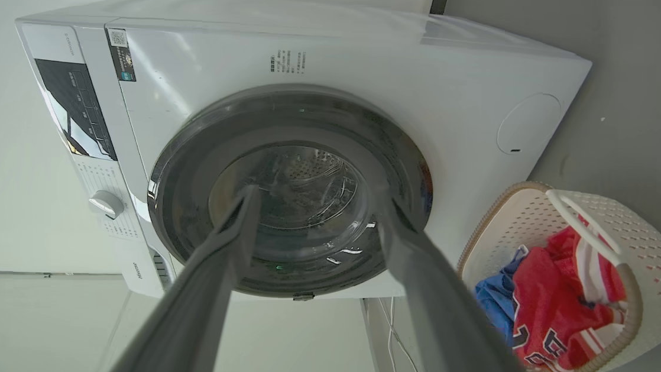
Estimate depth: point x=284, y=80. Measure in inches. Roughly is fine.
16 inches

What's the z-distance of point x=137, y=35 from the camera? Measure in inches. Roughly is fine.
13 inches

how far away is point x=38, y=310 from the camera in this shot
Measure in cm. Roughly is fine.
118 centimeters

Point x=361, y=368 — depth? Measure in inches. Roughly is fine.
51 inches

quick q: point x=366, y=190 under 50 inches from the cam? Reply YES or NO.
YES

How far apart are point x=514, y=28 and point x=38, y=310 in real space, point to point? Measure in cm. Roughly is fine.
200 centimeters

